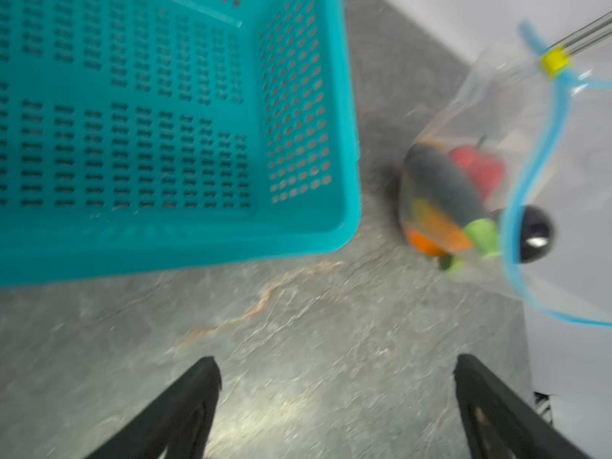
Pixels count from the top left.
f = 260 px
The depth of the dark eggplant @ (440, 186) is 24 cm.
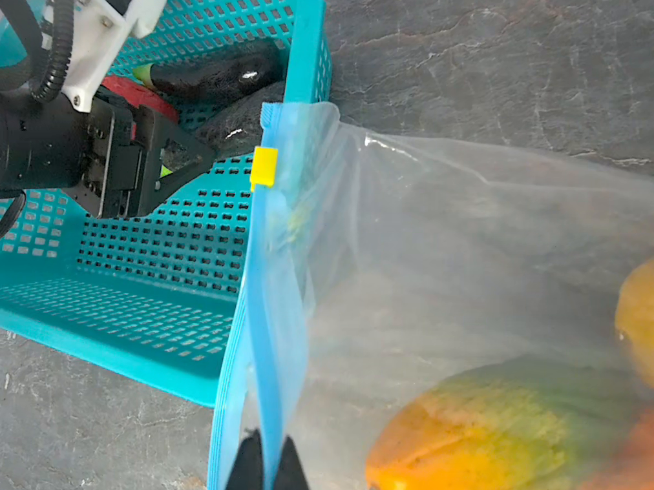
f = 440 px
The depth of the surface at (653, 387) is 22 cm.
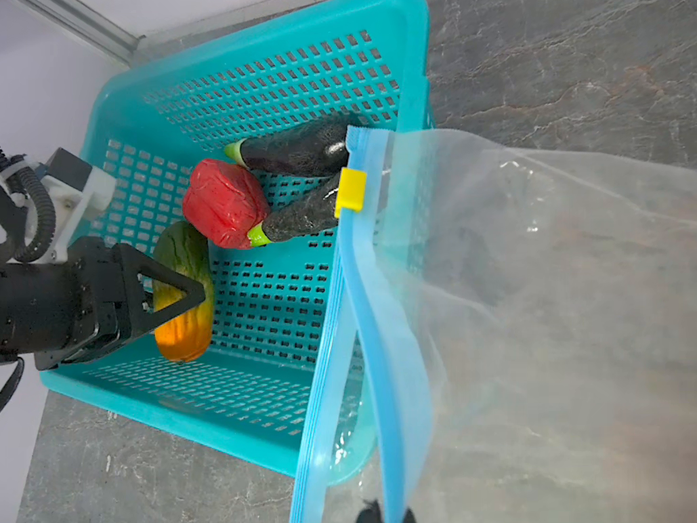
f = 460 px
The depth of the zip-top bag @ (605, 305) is 26 cm.
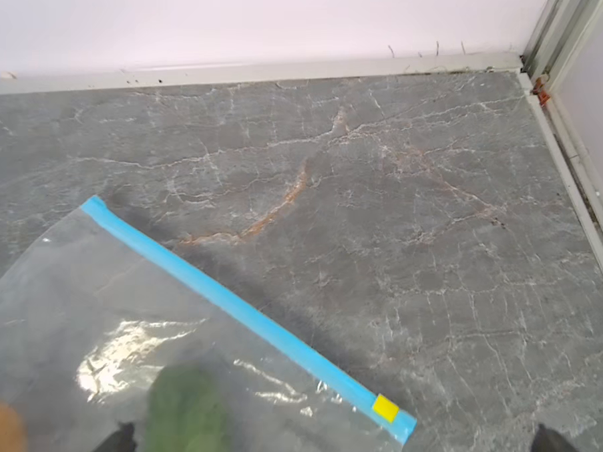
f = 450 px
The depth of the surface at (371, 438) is 28 cm.
